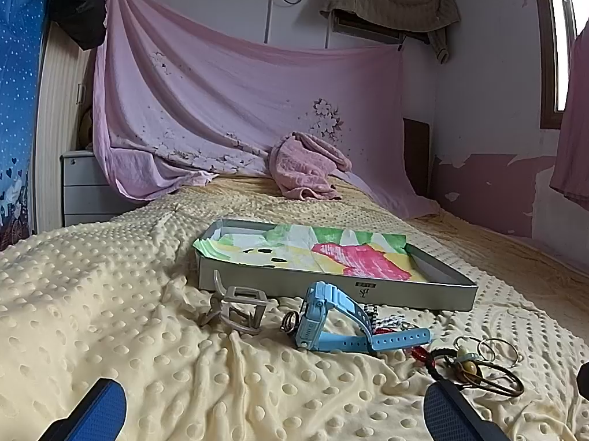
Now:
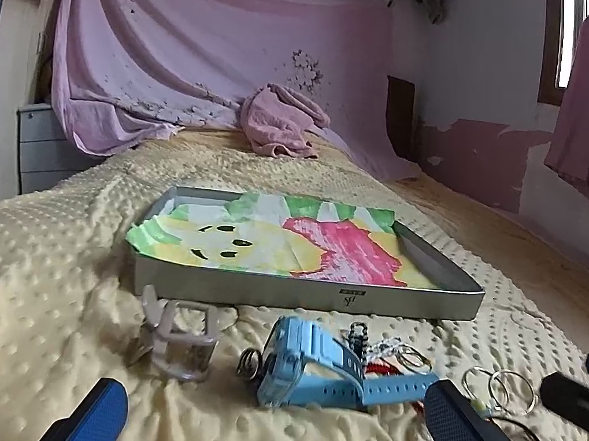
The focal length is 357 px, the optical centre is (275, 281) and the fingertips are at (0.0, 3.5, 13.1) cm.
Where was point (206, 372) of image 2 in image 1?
[258, 329]
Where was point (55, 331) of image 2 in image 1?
[142, 306]
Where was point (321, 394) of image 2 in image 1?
[341, 345]
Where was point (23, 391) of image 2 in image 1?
[123, 334]
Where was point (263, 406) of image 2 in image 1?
[300, 346]
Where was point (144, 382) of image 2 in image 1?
[213, 334]
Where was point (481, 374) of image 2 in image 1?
[471, 340]
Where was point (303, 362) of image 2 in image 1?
[326, 307]
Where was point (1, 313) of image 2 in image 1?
[98, 292]
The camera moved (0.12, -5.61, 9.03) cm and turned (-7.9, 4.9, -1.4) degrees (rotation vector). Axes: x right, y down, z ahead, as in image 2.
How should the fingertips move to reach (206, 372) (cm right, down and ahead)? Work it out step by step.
Match in image 1: (258, 329)
Lens distortion: small
Corrected for the turn = (258, 329) rotated by (7.9, -4.9, 1.4) degrees = (227, 279)
Parallax in y = 279 - 372 = -93 px
Pixels from centre = 279 - 281 = -2 px
Depth = (focal length * move down - pixels from centre * move ahead) / parallax = (357 * (-5.61) - (-2) * 9.03) / (-93) = (-2002.77 - (-18.06)) / (-93) = -1984.71 / (-93) = 21.3 cm
Right of the camera ≈ -4.3 cm
Down from the camera ≈ 5.6 cm
Offset = (right, down, depth) - fingertips = (-4.3, 5.6, 21.3) - (0.0, 3.5, 13.1) = (-4.3, 2.1, 8.2) cm
Would the fingertips close on that exact spot? no
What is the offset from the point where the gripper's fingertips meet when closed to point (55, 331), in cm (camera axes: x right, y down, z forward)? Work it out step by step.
Match in image 1: (142, 306)
Lens distortion: too large to triangulate
Estimated depth ≈ 20.5 cm
Right of the camera ≈ -14.8 cm
Down from the camera ≈ 3.3 cm
Offset = (right, down, depth) - fingertips = (-14.8, 3.3, 20.5) - (0.0, 3.5, 13.1) = (-14.8, -0.2, 7.4) cm
Would the fingertips close on that exact spot? no
